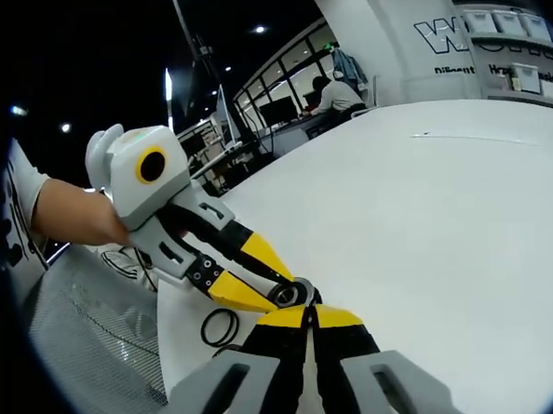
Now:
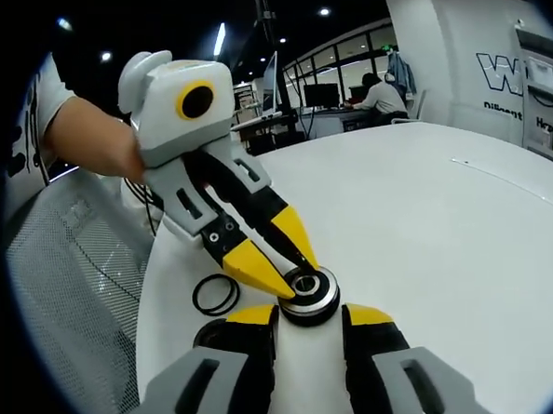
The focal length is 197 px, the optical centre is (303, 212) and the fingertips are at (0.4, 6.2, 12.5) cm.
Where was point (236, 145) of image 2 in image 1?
[198, 191]
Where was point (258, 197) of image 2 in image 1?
[226, 232]
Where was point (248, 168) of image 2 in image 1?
[212, 209]
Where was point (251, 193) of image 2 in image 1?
[219, 230]
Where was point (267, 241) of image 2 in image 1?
[246, 267]
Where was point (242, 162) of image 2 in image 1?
[206, 204]
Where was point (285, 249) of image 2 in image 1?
[261, 271]
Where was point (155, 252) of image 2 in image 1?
[161, 304]
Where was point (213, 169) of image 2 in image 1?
[185, 218]
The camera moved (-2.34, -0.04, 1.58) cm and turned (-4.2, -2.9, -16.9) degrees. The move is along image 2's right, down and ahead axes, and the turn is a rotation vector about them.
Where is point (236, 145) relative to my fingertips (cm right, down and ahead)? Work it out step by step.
Match in image 1: (198, 191)
Lens distortion: too large to triangulate
Depth by eye ≈ 14.5 cm
Right of the camera ≈ -5.4 cm
Down from the camera ≈ -5.4 cm
From the fingertips = (right, down, depth) - fingertips = (-5.4, -5.4, 14.5) - (0.4, 6.2, 12.5) = (-5.8, -11.6, 2.0) cm
Between the fingers? no
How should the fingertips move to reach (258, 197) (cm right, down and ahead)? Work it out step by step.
Match in image 1: (226, 232)
Lens distortion: too large to triangulate
Depth by eye ≈ 13.7 cm
Right of the camera = (x - centre x) × depth / focal length = (258 - 303) × 13.7 / 197 = -3.1 cm
Down from the camera = (y - centre y) × depth / focal length = (197 - 212) × 13.7 / 197 = -1.0 cm
From the fingertips = (right, down, depth) - fingertips = (-3.1, -1.0, 13.7) - (0.4, 6.2, 12.5) = (-3.5, -7.2, 1.2) cm
Between the fingers? no
